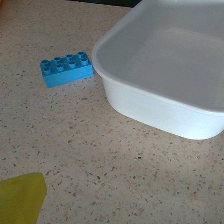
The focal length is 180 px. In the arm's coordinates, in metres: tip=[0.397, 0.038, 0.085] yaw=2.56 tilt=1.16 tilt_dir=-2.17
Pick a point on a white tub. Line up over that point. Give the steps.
White tub: pixel (178, 117)
Where the gripper would land: (131, 214)
Gap right in the image: about 0.041 m
Gap up in the image: about 0.070 m
Image right, in the arm's axes = (cos(yaw), sin(yaw)) = (cos(2.56), sin(2.56)) = (-0.836, 0.549)
Image up, in the arm's axes = (-sin(yaw), cos(yaw)) = (-0.549, -0.836)
Move = gap right * image right + gap up * image up = 0.041 * (-0.836, 0.549) + 0.070 * (-0.549, -0.836) = (-0.073, -0.036) m
Goal = tip + move = (0.397, 0.038) + (-0.073, -0.036) = (0.324, 0.002) m
Length of the move = sqrt((-0.073)^2 + (-0.036)^2) = 0.081 m
Already lined up (within 0.02 m)? 0.081 >= 0.02, so no
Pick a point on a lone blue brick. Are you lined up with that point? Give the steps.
Lone blue brick: pixel (67, 69)
Where the gripper would land: (131, 214)
Gap right in the image: about -0.083 m
Gap up in the image: about 0.161 m
Image right, in the arm's axes = (cos(yaw), sin(yaw)) = (cos(2.56), sin(2.56)) = (-0.836, 0.549)
Image up, in the arm's axes = (-sin(yaw), cos(yaw)) = (-0.549, -0.836)
Move = gap right * image right + gap up * image up = -0.083 * (-0.836, 0.549) + 0.161 * (-0.549, -0.836) = (-0.019, -0.180) m
Goal = tip + move = (0.397, 0.038) + (-0.019, -0.180) = (0.378, -0.142) m
Length of the move = sqrt((-0.019)^2 + (-0.180)^2) = 0.181 m
Lined up (within 0.02 m)? 0.181 >= 0.02, so no
